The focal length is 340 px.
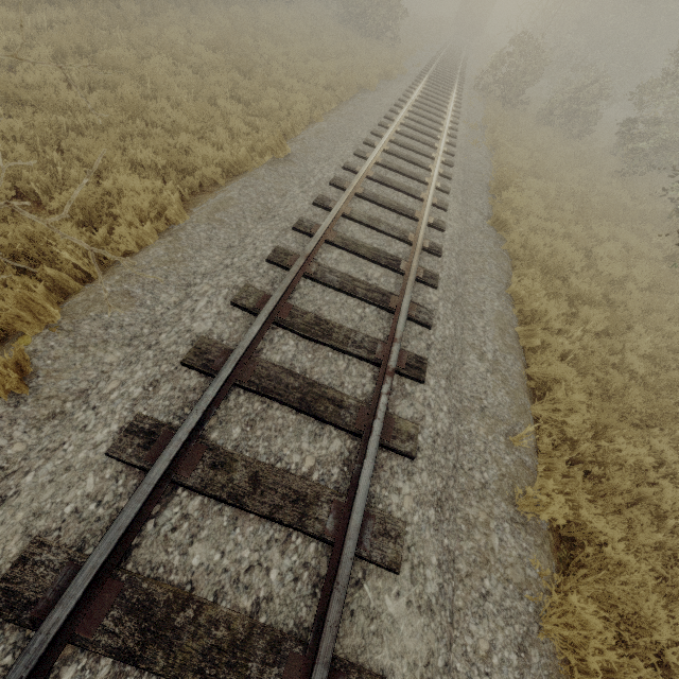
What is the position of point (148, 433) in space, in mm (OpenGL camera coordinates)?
(-1594, -782, -2826)

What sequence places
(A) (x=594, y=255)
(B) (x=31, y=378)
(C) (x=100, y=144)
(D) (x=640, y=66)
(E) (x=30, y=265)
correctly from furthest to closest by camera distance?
1. (D) (x=640, y=66)
2. (A) (x=594, y=255)
3. (C) (x=100, y=144)
4. (E) (x=30, y=265)
5. (B) (x=31, y=378)

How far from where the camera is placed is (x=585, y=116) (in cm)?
1847

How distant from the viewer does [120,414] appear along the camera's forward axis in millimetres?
2918

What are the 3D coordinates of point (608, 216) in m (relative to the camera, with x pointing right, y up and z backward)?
(9.01, 4.11, -11.38)

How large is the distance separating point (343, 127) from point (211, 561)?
1055cm

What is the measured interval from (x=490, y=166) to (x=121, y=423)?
42.0ft

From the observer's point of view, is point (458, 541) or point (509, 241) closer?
point (458, 541)

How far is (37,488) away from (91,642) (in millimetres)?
1112

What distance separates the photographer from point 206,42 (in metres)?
11.5

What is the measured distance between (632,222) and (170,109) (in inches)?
588

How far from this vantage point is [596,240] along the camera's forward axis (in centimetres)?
1023

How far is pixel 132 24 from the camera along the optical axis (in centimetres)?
1092

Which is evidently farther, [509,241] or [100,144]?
[509,241]

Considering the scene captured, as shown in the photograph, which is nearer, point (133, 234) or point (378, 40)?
point (133, 234)

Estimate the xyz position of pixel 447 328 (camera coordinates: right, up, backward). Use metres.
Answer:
(1.56, 0.16, -4.91)

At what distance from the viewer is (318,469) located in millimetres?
3072

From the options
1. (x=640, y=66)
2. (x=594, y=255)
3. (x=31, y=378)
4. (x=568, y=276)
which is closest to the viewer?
(x=31, y=378)

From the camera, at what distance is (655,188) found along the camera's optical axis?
50.9 feet

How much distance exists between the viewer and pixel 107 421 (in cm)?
286

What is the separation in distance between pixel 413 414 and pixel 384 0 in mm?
28262

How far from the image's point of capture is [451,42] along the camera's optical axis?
3431 cm
